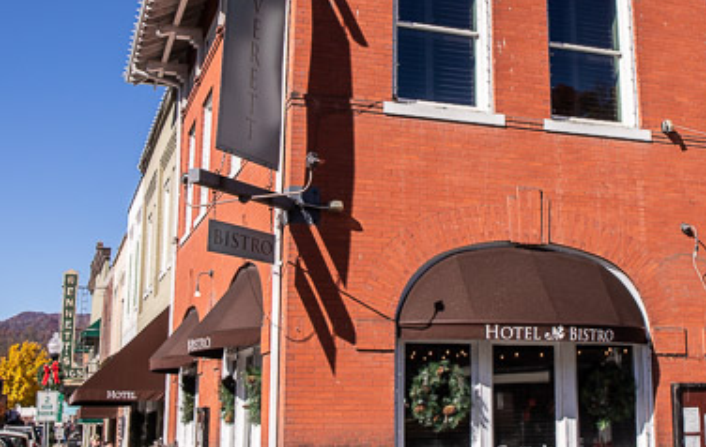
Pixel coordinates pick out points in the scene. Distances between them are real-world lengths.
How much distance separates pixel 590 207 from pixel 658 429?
270 cm

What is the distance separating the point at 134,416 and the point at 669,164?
19795 mm

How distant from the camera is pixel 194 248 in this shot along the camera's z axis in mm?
17491

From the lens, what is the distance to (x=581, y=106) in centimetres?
1229

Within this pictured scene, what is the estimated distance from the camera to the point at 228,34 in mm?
10098

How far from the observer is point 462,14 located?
476 inches

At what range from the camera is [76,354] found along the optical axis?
54.7m

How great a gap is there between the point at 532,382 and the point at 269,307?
3080 millimetres

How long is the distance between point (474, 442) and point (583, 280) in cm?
216

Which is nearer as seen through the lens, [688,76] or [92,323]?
[688,76]

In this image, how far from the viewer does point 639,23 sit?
12.5m

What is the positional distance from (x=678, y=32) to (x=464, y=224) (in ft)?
13.5

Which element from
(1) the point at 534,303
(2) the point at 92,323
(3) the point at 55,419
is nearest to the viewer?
(1) the point at 534,303

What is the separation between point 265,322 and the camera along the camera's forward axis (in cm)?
1112

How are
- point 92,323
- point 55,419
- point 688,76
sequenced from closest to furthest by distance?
point 688,76 → point 55,419 → point 92,323

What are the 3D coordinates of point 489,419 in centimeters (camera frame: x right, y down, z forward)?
(151, 216, 1107)

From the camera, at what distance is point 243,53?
10353 mm

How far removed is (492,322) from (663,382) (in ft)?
8.62

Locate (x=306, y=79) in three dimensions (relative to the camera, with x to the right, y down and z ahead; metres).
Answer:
(-0.50, -1.59, 11.09)

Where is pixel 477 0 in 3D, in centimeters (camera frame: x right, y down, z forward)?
(153, -272, 1206)

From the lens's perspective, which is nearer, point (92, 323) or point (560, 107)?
point (560, 107)

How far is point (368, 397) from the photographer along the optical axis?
10653 mm

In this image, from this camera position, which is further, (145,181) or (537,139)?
(145,181)
